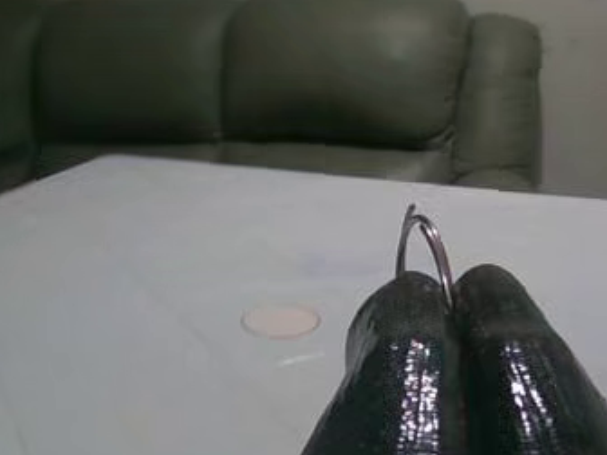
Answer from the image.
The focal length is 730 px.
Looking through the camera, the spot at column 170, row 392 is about 39.1 centimetres away.
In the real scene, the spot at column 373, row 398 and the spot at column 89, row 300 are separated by 46.6 centimetres, point to point.
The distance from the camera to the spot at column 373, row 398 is 6.6 centimetres.
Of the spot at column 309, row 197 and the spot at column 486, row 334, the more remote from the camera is the spot at column 309, row 197.
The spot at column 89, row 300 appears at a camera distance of 50.7 centimetres.
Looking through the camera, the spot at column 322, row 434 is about 6.8 centimetres away.
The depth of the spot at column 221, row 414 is 36.7 centimetres.
